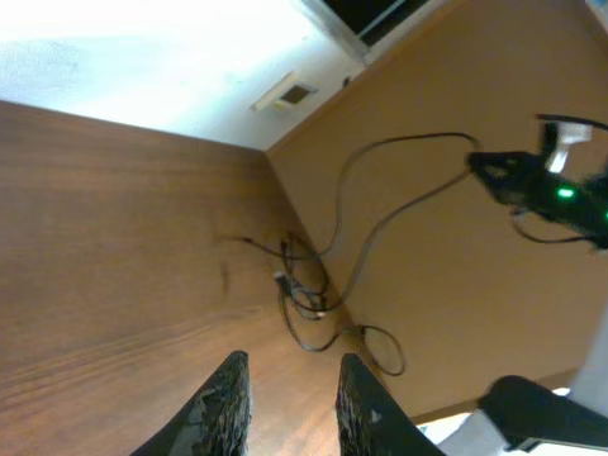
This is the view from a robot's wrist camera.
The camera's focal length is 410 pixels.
1. Tell me how far into the scene the point at <390, 19> sits, measured from the camera. I need it in mm.
About 1029 millimetres
2. What's the range from the camera to the point at <61, 414> in mm?
About 448 millimetres
3. Determine the distance from the point at <300, 272> to the point at <262, 41>. I need it in mm.
About 531 millimetres
